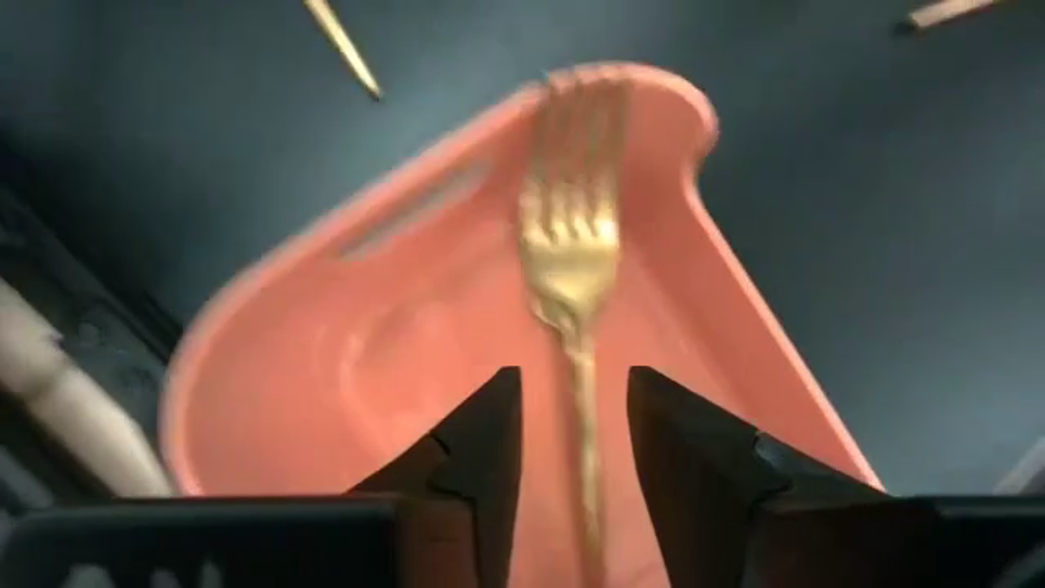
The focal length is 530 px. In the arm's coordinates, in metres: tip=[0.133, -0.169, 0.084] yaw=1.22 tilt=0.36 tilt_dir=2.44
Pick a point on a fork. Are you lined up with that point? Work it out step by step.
Fork: pixel (567, 209)
Where the gripper would land: (528, 351)
Error right in the picture ≈ 0.008 m
Error up in the picture ≈ 0.045 m
Picture right, in the arm's axes = (cos(yaw), sin(yaw)) = (cos(1.22), sin(1.22)) = (0.344, 0.939)
Picture up, in the arm's axes = (-sin(yaw), cos(yaw)) = (-0.939, 0.344)
Move = error right · picture right + error up · picture up = 0.008 · (0.344, 0.939) + 0.045 · (-0.939, 0.344) = (-0.040, 0.023) m
Goal = tip + move = (0.133, -0.169) + (-0.040, 0.023) = (0.093, -0.146) m
Length of the move = √((-0.040)² + 0.023²) = 0.046 m
Lined up (within 0.02 m)? 0.046 ≥ 0.02, so no
